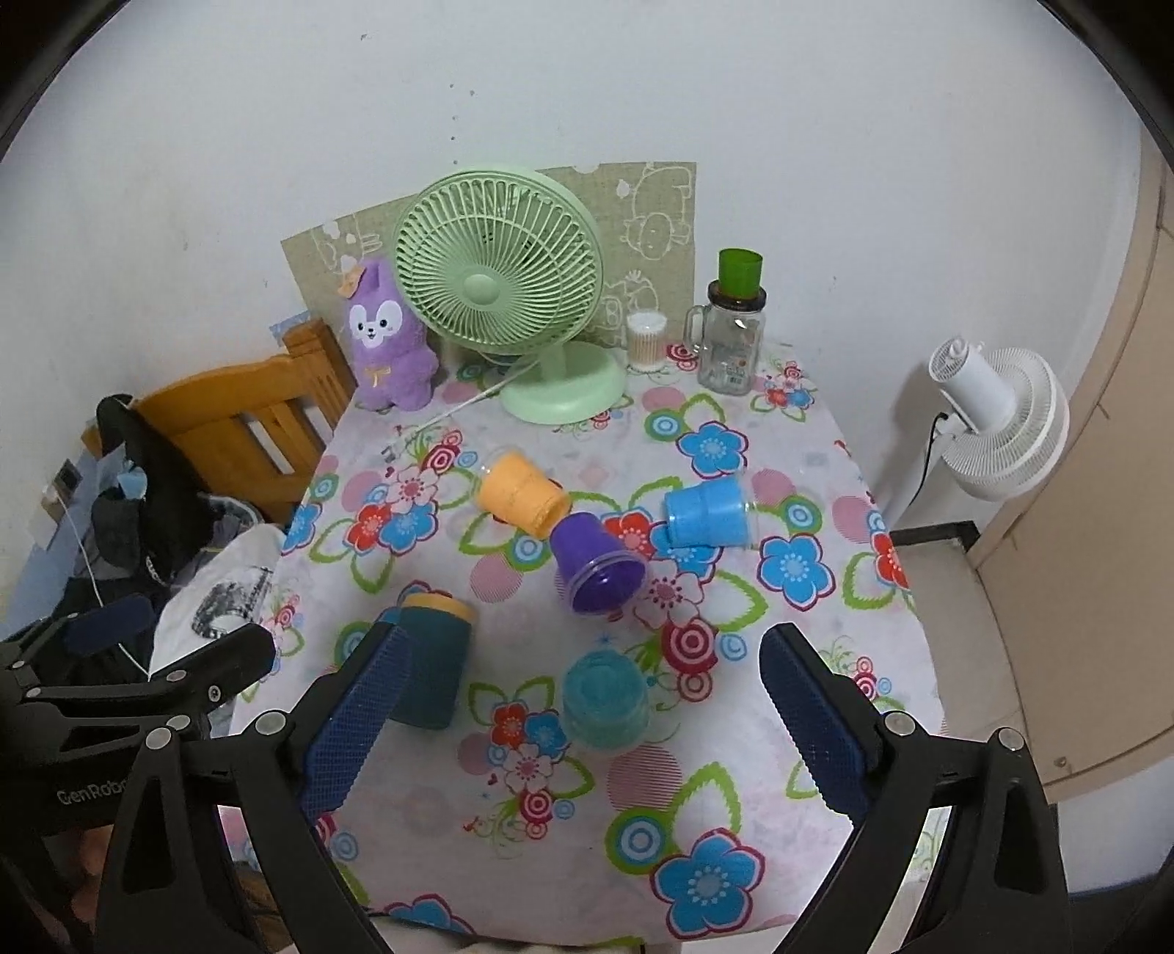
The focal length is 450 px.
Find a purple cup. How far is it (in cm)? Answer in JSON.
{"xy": [595, 560], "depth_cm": 34.7}
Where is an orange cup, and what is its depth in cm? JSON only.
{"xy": [519, 491], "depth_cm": 42.4}
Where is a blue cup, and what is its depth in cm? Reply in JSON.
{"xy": [709, 515], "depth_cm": 38.7}
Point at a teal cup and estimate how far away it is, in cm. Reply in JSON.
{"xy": [605, 701], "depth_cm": 27.2}
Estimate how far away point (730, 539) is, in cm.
39.3
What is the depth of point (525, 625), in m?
0.396
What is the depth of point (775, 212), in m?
0.488
